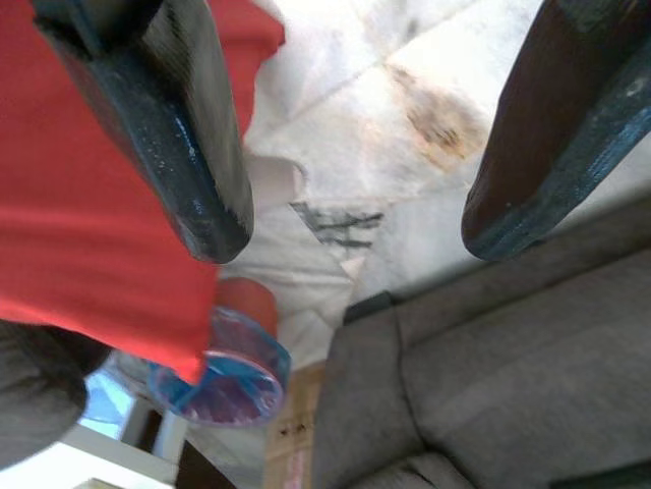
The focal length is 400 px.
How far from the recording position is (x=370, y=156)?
80.5 centimetres

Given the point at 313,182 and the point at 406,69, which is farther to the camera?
the point at 313,182

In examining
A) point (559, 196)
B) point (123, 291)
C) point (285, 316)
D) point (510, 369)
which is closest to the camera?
point (559, 196)

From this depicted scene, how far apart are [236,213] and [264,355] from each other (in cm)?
78.2

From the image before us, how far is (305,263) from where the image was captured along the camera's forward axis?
0.97 m

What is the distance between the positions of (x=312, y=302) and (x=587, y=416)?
0.63m

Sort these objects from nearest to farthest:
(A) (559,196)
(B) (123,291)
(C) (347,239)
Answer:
(A) (559,196) < (B) (123,291) < (C) (347,239)

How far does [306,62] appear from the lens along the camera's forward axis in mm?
699

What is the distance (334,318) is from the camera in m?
1.07

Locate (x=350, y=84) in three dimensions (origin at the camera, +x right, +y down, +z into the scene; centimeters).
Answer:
(4.5, -29.6, 72.3)

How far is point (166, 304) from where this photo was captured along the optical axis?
0.39 m

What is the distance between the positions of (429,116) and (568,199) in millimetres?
745

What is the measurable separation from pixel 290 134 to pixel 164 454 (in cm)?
81.3

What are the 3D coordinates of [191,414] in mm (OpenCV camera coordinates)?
(-302, 376, 902)

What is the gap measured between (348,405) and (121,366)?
0.77 metres

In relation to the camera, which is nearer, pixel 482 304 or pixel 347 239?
pixel 482 304

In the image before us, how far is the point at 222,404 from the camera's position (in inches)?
36.78

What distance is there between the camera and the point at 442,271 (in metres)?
0.97

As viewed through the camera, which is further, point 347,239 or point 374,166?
point 347,239

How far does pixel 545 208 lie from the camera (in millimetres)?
73

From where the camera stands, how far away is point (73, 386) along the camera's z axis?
427 millimetres

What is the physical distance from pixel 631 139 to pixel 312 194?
809 millimetres

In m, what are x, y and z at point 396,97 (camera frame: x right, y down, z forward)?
(0.131, -0.278, 0.738)
